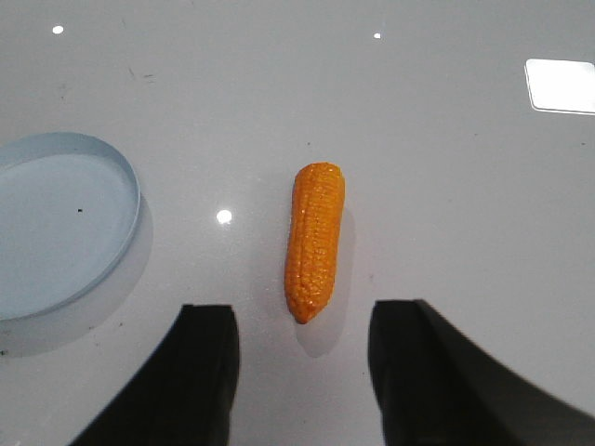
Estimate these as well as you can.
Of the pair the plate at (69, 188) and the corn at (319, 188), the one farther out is the plate.
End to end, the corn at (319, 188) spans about 5.2 in.
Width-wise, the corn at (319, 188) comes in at 1.5 in.
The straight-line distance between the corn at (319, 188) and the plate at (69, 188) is 9.3 in.
